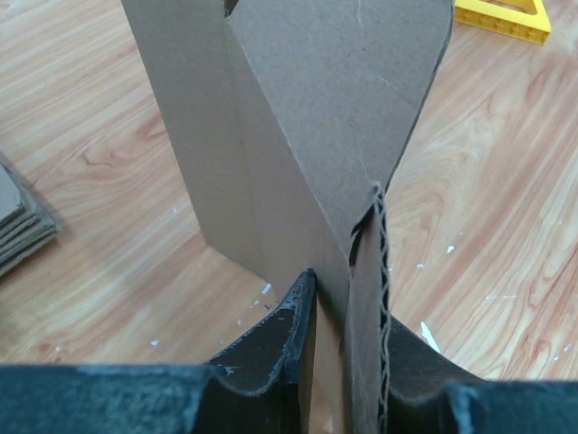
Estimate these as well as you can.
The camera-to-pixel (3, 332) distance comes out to 10.5 inches.
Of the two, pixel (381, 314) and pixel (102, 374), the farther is pixel (381, 314).
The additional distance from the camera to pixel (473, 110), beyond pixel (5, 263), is 4.1 inches.
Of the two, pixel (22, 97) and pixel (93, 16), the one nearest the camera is pixel (22, 97).
